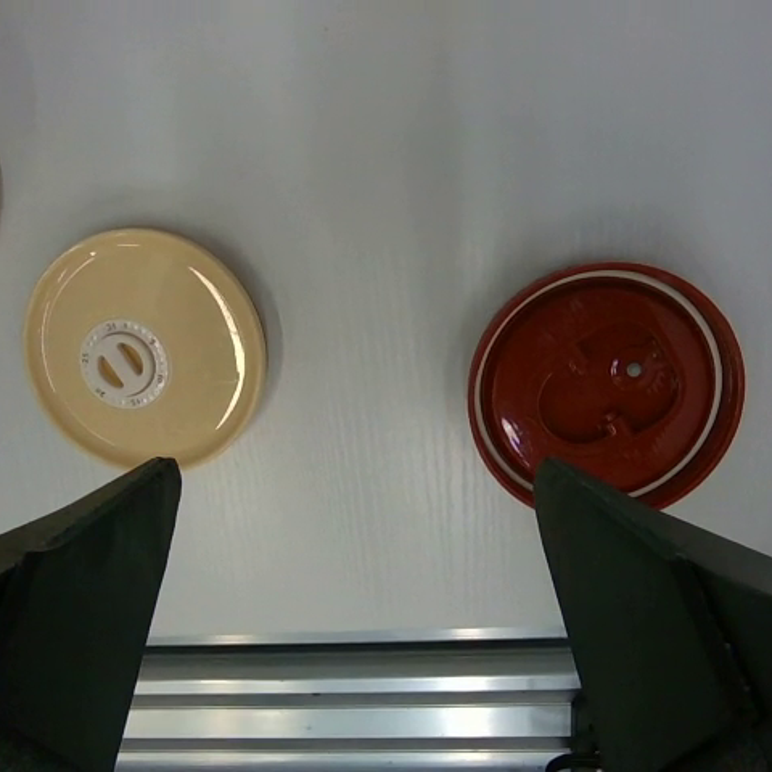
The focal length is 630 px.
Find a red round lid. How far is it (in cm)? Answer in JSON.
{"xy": [607, 370], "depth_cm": 27.8}
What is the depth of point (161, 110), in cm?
27.3
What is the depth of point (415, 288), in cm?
28.2
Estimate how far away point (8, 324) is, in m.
0.303
